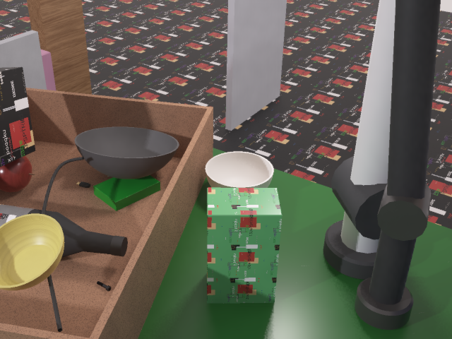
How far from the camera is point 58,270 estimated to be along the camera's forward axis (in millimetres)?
889

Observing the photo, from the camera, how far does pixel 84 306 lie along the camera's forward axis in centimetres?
82.8

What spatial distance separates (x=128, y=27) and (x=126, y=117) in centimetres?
334.9

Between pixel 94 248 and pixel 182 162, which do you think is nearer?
pixel 94 248

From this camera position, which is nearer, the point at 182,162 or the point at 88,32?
the point at 182,162

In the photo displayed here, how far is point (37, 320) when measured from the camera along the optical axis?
803 millimetres

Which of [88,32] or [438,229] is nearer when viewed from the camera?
[438,229]

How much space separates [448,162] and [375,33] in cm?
219.1

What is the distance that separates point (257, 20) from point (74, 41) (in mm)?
951

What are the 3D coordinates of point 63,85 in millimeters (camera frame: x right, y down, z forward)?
(-848, -436, 3032)

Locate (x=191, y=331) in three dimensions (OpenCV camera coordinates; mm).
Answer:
(-47, 222, 795)

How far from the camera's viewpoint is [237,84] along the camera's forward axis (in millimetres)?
2877

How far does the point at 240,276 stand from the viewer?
2.673 ft

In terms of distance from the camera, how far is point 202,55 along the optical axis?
12.709 ft

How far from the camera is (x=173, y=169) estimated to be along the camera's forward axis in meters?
1.144

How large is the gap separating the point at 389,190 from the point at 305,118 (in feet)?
7.943

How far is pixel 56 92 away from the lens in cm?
116.1
